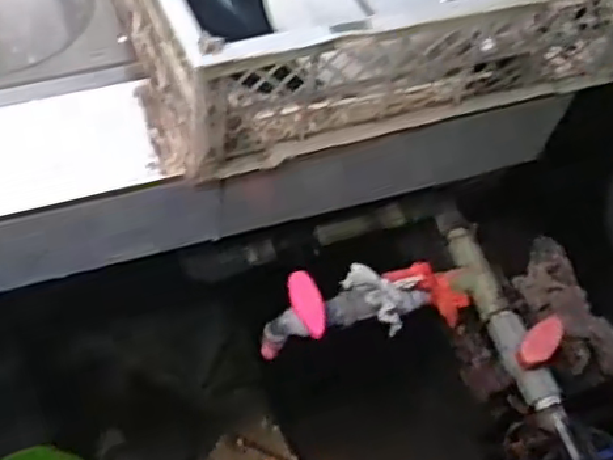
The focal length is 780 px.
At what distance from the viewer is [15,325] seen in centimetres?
142.4

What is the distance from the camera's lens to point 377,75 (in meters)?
0.588

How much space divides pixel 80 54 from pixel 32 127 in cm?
11.2

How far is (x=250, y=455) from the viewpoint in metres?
1.406

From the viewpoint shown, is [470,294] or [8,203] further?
[470,294]

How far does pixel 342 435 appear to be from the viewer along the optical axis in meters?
1.239

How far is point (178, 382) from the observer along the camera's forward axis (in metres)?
1.463

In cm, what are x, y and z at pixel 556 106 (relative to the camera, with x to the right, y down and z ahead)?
(23.3, -11.9, 76.1)

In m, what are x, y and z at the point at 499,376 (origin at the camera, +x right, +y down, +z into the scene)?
(0.171, 0.130, 0.749)

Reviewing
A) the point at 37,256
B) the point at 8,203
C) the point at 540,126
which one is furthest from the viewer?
the point at 540,126

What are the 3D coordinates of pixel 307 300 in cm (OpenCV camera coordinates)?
(-0.1, 6.1, 70.3)

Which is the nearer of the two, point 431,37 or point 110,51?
point 431,37

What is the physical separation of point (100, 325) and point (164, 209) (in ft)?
2.851

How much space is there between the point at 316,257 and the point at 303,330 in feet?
0.422

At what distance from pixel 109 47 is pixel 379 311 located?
0.344 metres

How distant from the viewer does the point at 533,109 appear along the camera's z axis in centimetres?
76.8

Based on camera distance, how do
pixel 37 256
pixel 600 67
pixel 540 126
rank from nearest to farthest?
pixel 37 256 → pixel 600 67 → pixel 540 126

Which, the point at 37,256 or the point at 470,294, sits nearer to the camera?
the point at 37,256

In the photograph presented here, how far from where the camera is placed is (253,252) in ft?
2.641

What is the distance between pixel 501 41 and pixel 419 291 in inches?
9.38

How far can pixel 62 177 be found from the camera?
0.591 metres

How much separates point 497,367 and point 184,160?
1.163 feet

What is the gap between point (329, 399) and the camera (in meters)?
1.221
